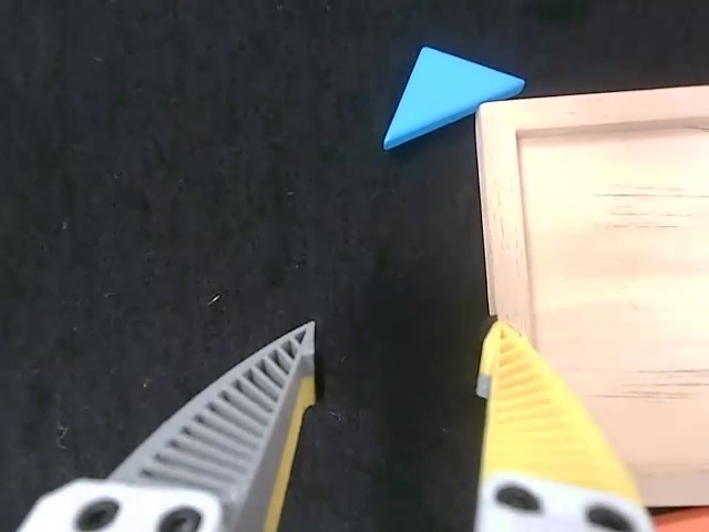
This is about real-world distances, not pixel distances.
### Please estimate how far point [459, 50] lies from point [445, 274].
About 75 mm

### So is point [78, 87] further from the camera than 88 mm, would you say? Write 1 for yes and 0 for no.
1

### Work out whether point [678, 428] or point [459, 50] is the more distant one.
Point [459, 50]

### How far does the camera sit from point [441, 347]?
About 163 mm

